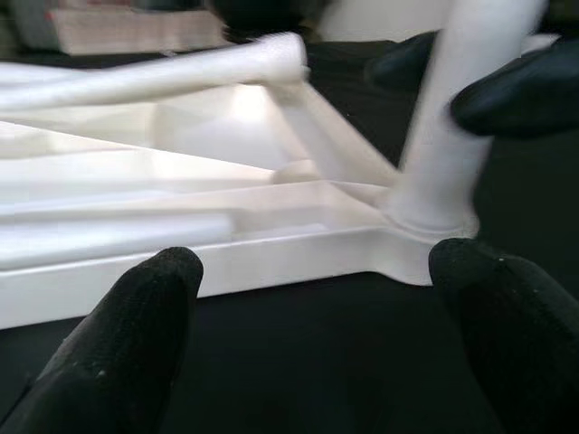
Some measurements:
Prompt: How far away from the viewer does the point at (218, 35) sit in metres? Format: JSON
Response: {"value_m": 1.084}

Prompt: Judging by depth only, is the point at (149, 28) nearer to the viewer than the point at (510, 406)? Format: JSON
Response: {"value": false}

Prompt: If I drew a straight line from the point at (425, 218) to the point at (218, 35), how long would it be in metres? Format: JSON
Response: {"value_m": 1.078}

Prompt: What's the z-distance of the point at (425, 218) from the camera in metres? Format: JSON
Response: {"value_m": 0.198}

